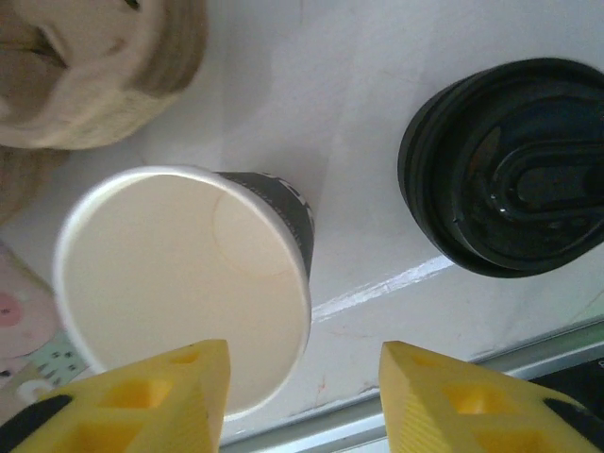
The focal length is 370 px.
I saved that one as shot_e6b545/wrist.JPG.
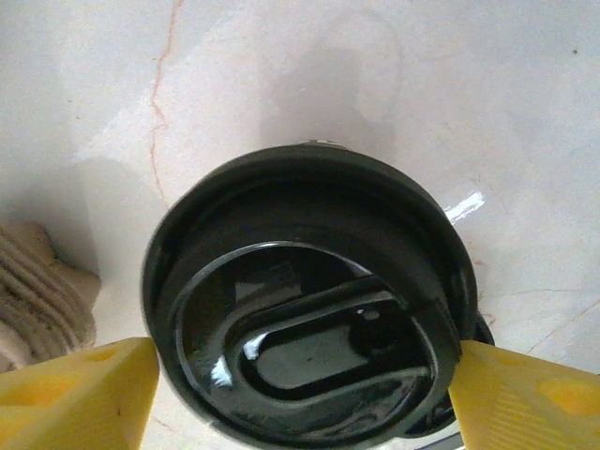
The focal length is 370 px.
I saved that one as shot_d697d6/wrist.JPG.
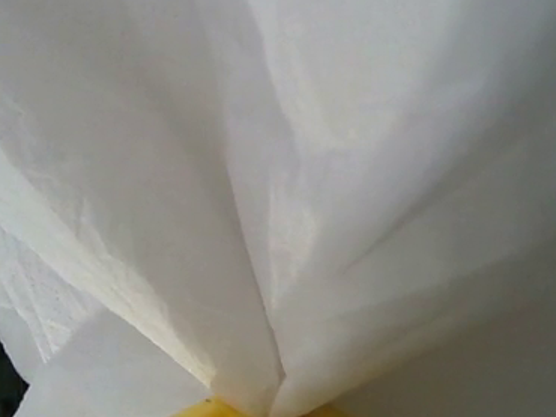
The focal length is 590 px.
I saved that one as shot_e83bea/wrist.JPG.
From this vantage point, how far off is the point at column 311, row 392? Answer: About 8.6 centimetres
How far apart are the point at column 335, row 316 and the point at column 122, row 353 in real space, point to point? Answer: About 4.6 centimetres
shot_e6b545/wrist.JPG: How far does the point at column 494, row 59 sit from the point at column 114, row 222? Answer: About 19.1 centimetres
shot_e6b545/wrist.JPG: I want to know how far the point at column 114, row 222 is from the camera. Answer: About 13.6 centimetres
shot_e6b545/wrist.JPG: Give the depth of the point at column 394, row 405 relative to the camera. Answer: About 8.4 centimetres
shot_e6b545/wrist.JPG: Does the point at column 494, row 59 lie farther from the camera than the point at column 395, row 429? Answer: Yes
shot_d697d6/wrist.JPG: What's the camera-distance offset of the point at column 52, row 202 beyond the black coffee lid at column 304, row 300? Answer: About 13.0 centimetres
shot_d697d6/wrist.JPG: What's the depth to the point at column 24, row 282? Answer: About 16.7 centimetres
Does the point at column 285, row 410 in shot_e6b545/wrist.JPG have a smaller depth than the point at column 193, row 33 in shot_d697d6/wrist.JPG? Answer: No
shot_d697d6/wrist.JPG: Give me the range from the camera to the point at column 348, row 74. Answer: About 17.6 centimetres
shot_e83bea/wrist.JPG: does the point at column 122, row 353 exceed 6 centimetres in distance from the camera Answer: Yes
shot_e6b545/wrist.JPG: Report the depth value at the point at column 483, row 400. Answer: About 7.1 centimetres
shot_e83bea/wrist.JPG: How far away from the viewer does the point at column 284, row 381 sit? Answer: About 8.7 centimetres
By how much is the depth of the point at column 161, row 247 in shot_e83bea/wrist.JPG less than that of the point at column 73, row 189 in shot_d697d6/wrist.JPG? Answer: 11.1 centimetres
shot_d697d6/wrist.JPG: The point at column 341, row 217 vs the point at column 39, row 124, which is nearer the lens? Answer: The point at column 341, row 217
